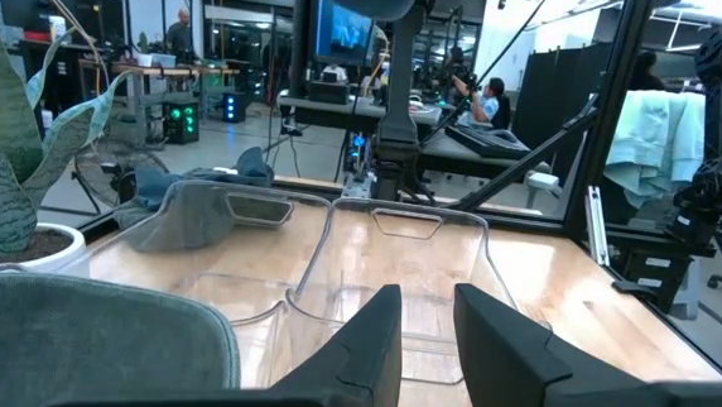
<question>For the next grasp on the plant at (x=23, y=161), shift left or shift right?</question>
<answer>left</answer>
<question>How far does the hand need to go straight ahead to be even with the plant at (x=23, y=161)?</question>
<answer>That'd be 198 mm.</answer>
